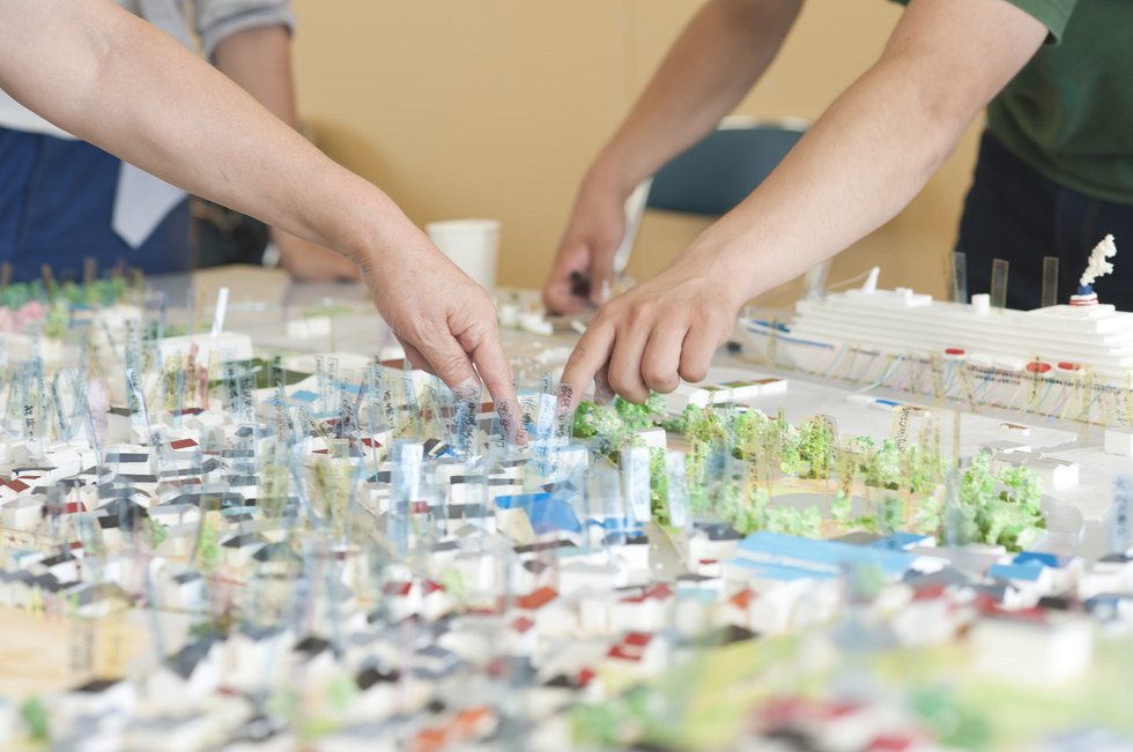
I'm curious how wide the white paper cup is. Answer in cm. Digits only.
6
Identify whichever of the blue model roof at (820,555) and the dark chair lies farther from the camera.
dark chair
